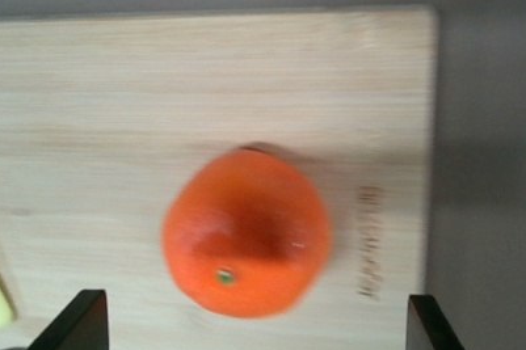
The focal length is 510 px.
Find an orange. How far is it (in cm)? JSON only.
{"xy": [247, 226], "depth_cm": 20.5}
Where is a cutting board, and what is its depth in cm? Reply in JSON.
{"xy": [74, 123], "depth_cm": 26.0}
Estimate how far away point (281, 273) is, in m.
0.210
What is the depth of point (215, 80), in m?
0.239
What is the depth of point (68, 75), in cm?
24.9
